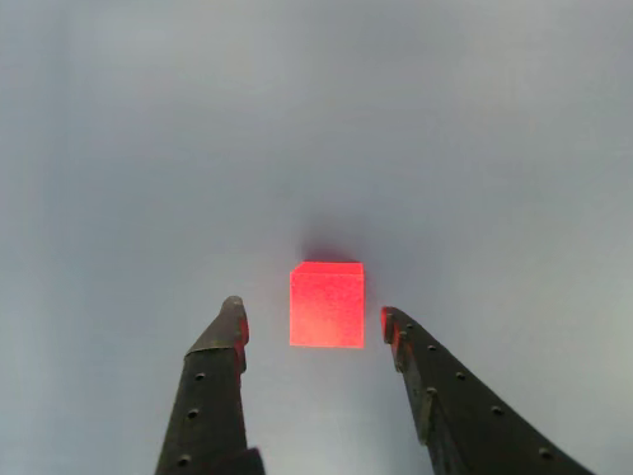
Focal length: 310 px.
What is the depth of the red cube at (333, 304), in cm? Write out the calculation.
Actual size ≈ 3.1 cm
Edge pixels: (290, 304), (362, 304)
Size in the image = 362 - 290 = 72 px
Distance from the camera = focal length * actual size / size in the image = 310 * 3.1 / 72 = 13.3 cm
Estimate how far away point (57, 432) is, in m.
0.19
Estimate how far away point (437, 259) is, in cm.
17.4
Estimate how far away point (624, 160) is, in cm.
16.8
